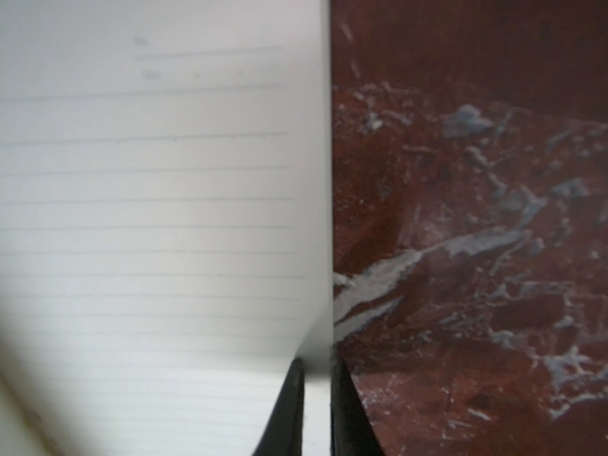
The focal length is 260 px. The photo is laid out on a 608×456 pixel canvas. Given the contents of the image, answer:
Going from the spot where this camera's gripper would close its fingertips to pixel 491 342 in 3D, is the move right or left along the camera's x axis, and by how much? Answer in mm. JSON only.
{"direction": "right", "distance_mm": 59}

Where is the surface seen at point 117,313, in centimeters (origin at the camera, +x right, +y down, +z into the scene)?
(-6.7, 2.9, 9.6)

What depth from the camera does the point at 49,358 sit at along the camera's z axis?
0.351ft

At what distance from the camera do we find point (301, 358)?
9.7 cm

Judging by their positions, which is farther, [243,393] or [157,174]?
[243,393]

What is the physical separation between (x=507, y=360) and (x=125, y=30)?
5.71 inches

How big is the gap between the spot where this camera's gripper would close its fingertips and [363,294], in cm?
3.4

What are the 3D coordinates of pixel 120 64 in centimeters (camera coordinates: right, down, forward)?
(-4.5, -3.8, 6.5)

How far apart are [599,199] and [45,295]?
0.573ft

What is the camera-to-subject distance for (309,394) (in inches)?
4.13

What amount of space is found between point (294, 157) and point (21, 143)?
0.077m

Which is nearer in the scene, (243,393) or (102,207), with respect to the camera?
(102,207)

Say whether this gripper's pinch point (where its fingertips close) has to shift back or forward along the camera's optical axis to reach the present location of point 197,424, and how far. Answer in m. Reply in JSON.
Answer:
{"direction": "forward", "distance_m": 0.022}

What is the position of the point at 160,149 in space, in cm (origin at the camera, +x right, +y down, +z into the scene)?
(-3.9, -2.0, 7.2)

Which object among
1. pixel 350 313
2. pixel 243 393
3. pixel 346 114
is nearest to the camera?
pixel 346 114

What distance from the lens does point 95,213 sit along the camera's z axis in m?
0.082

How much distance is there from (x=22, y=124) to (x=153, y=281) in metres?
0.053

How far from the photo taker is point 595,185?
0.062 m

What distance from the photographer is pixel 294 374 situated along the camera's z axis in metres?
0.083

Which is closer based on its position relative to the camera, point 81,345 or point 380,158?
point 380,158

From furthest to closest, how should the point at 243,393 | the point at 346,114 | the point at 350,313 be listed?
the point at 243,393, the point at 350,313, the point at 346,114

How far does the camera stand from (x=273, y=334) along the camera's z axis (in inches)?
3.75

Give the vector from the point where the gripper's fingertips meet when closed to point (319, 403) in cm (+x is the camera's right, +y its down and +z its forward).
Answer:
(0.1, 1.8, 1.1)

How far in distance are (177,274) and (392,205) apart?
2.86 inches

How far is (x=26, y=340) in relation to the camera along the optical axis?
10.4 centimetres

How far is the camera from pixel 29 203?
83 millimetres
